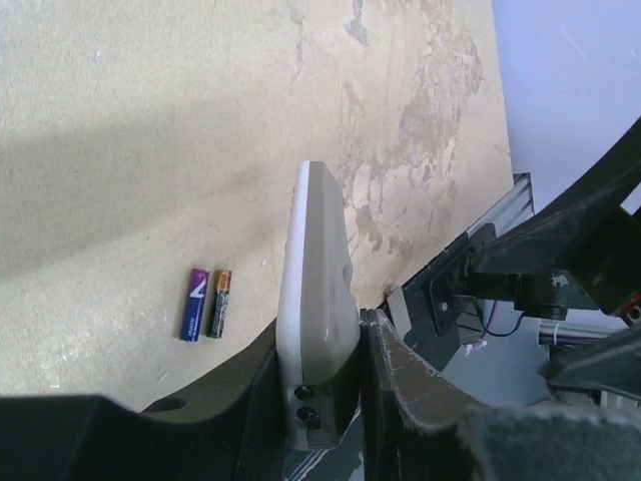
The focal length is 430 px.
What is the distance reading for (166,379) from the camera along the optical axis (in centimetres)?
25.7

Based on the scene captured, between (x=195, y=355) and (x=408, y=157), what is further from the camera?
(x=408, y=157)

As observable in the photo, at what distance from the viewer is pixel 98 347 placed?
9.08 inches

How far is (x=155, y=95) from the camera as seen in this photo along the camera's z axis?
0.25 m

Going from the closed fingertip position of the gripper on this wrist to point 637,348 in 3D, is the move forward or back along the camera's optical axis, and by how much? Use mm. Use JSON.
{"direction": "forward", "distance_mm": 19}

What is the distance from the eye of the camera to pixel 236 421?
70mm

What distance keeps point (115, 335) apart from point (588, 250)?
271 millimetres

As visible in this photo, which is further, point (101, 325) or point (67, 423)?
point (101, 325)

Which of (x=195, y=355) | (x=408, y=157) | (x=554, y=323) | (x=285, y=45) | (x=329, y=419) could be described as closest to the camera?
(x=329, y=419)

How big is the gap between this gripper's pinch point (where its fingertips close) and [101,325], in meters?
0.15

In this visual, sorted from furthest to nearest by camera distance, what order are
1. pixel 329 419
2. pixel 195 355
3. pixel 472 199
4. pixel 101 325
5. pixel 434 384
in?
pixel 472 199
pixel 195 355
pixel 101 325
pixel 329 419
pixel 434 384

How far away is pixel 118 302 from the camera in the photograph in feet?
0.78

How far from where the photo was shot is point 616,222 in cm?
23.1

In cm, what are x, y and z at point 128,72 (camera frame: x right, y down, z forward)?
(-10.3, -9.0, 24.0)

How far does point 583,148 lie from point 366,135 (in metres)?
0.46

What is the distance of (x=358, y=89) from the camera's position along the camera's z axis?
0.38m

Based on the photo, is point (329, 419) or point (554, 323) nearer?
point (329, 419)

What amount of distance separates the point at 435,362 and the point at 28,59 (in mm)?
440

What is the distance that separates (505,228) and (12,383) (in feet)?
2.04

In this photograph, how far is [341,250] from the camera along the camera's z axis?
0.483 ft

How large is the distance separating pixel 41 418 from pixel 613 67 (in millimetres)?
749

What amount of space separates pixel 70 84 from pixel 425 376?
0.22 meters

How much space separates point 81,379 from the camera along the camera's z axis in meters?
0.23

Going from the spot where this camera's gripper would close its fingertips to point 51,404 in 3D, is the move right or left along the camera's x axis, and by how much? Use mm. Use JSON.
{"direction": "left", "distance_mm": 27}

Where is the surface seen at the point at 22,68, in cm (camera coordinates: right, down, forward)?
(-13.5, -7.8, 20.7)

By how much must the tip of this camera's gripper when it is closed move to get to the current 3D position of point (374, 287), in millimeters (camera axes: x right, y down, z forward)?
(47, 19, 257)

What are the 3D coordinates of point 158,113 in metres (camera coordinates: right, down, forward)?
(-0.091, -0.072, 0.253)
